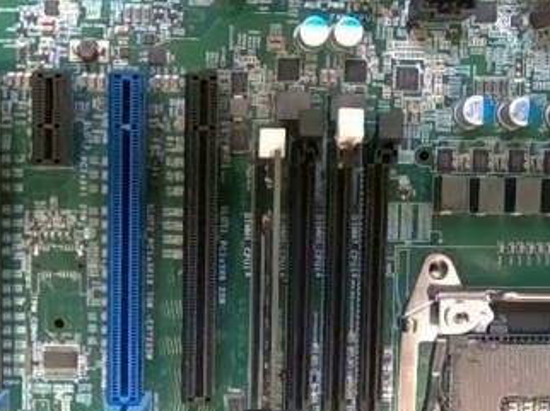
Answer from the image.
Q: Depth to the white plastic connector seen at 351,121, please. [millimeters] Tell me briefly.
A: 172 mm from the camera.
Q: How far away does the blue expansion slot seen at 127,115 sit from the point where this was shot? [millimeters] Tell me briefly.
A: Close to 182 mm.
